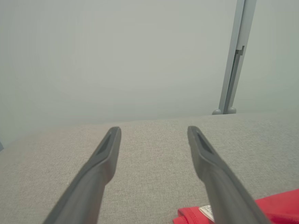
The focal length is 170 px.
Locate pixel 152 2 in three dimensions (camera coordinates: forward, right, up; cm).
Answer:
(54.7, 1.2, 35.7)

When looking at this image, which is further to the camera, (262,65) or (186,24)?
(262,65)

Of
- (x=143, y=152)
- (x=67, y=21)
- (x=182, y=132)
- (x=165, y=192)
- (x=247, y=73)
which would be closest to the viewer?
(x=165, y=192)

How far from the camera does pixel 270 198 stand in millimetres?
191

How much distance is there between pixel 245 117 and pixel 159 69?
0.356m

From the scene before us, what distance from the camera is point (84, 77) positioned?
0.623 meters

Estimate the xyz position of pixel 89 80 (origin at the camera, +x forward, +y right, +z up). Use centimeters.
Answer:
(62.9, -22.2, 11.5)

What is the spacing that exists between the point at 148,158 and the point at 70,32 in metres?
0.506

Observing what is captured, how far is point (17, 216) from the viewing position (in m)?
0.209

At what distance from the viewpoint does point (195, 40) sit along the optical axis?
61.0 centimetres

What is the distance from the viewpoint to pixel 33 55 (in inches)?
22.57

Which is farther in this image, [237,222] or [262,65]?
[262,65]

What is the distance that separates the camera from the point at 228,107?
0.754 meters

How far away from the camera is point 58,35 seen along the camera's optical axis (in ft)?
1.827

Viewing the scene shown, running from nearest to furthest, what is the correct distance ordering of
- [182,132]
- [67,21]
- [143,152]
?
[143,152], [182,132], [67,21]

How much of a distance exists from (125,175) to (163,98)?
1.548ft

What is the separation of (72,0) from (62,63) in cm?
19.7

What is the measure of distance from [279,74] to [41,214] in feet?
2.983

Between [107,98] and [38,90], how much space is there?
25.0 centimetres

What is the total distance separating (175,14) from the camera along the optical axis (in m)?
0.567

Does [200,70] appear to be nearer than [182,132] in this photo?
No

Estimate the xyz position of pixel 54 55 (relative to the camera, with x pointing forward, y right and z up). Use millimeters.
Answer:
(581, -324, 194)

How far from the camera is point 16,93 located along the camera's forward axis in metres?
0.620
